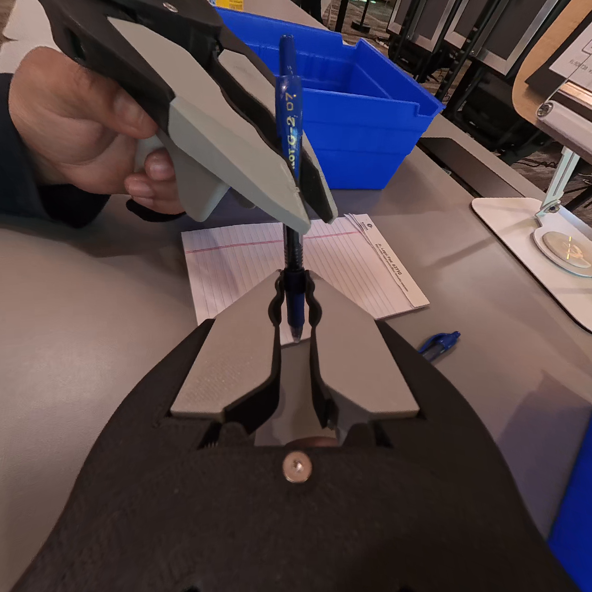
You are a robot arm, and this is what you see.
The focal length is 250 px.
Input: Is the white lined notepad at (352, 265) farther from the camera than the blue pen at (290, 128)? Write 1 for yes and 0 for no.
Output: 1
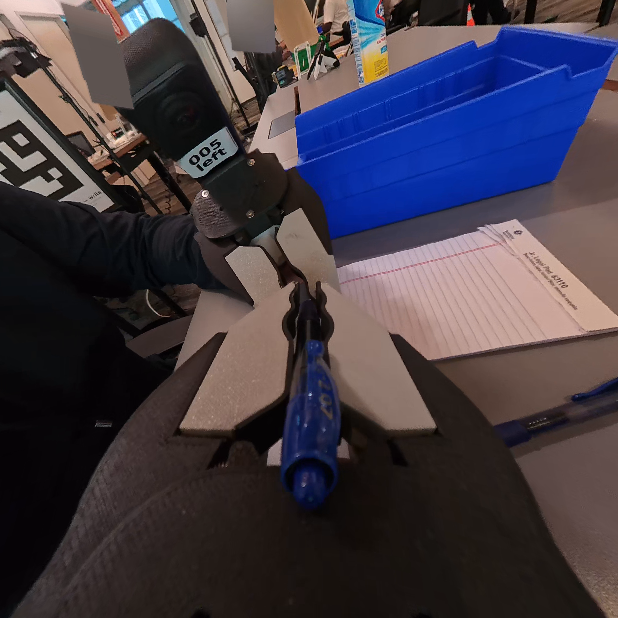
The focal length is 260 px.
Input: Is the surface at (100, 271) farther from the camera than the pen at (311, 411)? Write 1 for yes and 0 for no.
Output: 1
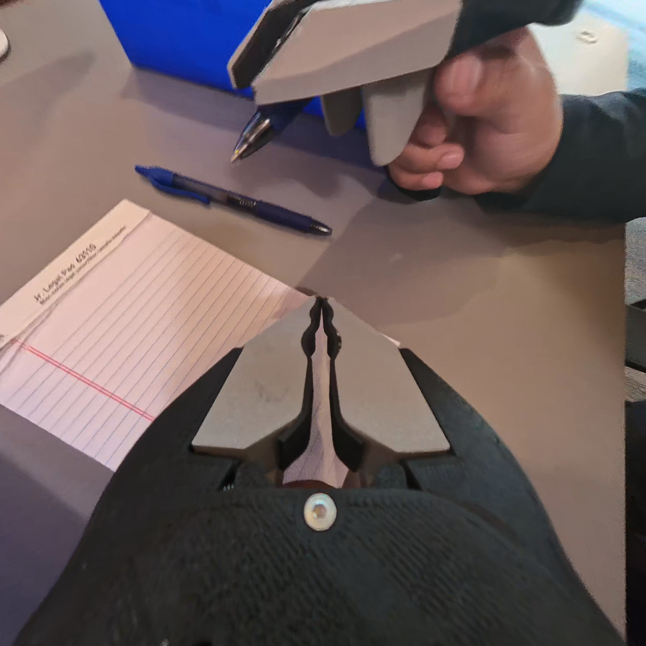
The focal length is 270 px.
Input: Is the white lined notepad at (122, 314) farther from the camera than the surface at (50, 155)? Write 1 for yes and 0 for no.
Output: 0
